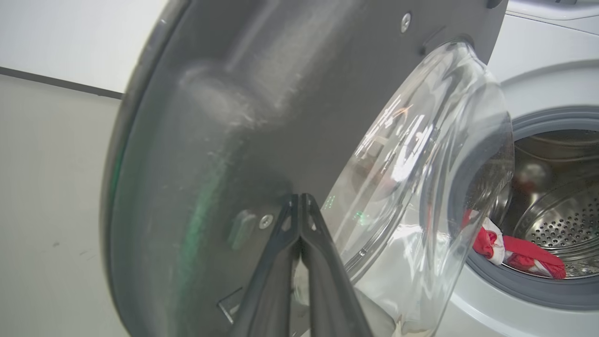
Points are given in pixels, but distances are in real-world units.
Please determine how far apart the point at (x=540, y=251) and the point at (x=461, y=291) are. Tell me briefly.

I'd say 165 millimetres.

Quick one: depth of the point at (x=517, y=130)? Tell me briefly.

377 millimetres, roughly.

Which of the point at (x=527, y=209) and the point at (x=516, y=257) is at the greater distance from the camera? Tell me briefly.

The point at (x=527, y=209) is the farther one.

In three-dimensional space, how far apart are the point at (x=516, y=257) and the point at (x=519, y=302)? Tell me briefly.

I get 83 millimetres.

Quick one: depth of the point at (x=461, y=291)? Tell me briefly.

I'd say 467 millimetres.

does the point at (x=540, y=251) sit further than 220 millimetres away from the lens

yes

